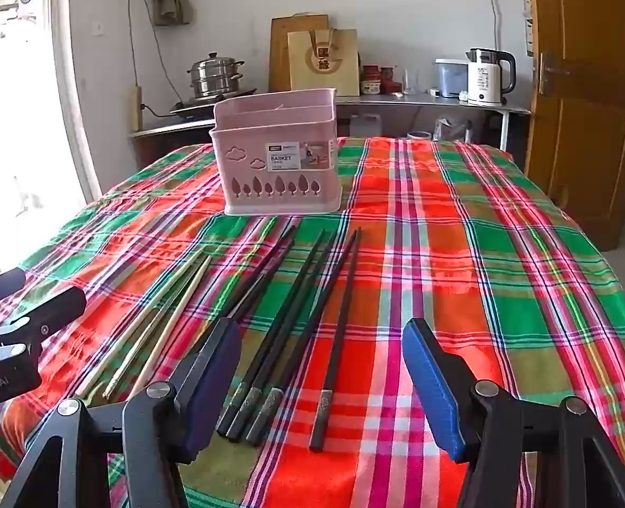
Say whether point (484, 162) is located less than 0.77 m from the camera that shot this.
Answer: yes
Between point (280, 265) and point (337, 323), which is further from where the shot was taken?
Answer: point (280, 265)
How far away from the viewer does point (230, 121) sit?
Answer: 0.380 m
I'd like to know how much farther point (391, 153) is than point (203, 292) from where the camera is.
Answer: 0.292 m
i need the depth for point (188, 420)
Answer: 0.066 m
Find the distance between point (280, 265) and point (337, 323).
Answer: 0.091 m
